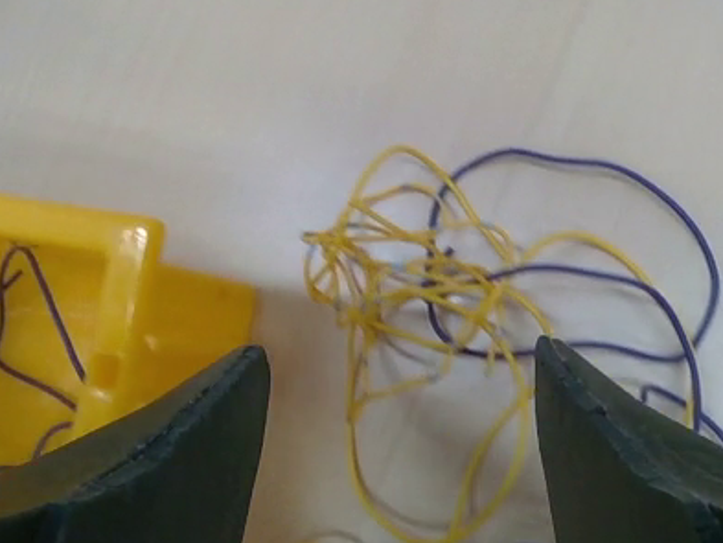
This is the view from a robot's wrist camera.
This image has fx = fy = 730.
**What's the camera depth reading for the point at [455, 343], in centimetres?**
21.9

**Where along the depth axis is the point at [720, 183], counting from the camera, in centimetres?**
20.3

**How far does the camera sit from the point at [642, 485], in centimetres?**
7.5

**Am I right that the point at [578, 411] is closer to the camera than the point at [573, 260], or not? Answer yes or no.**
Yes.

**Estimate how far the point at [642, 485] lies from the point at [519, 291] in the physical scene. Report lengths in centimetres.**
14.3

**Please report how much more distance separates the camera from the point at [519, 291] than from the point at [550, 385]. Report lengths in centimetres.**
8.6

**What is the Euclidean distance between the point at [455, 343] and the point at [573, 260], in centimetres?**
4.3

